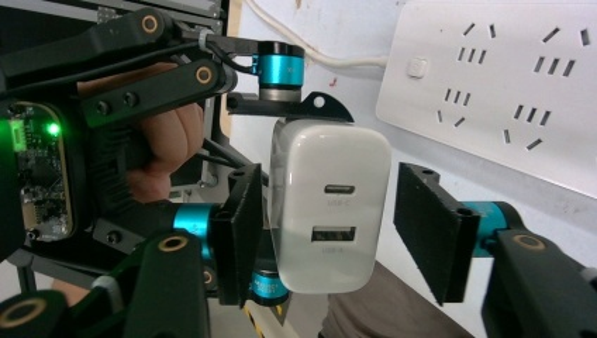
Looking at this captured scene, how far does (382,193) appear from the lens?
66mm

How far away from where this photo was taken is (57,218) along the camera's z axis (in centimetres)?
8.8

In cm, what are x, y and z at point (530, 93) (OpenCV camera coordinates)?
(12.4, -4.0, 16.2)

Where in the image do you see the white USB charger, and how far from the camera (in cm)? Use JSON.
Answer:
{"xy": [331, 211], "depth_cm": 6.5}

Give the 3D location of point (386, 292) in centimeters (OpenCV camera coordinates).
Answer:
(12.8, 17.9, 44.1)

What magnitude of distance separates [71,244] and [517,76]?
218 millimetres

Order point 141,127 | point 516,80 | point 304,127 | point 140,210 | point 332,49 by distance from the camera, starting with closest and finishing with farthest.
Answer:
point 304,127, point 140,210, point 141,127, point 516,80, point 332,49

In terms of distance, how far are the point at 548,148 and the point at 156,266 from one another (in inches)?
7.41

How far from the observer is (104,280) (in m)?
0.071

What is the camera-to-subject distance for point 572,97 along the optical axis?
14.9 cm

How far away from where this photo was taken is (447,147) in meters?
0.229

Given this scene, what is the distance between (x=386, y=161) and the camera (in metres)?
0.065

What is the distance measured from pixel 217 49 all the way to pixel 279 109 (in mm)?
23

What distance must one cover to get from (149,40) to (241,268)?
2.67 inches

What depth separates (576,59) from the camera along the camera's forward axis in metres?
0.147

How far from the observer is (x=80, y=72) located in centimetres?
8.3

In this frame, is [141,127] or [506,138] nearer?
[141,127]

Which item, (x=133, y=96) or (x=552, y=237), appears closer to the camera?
(x=133, y=96)
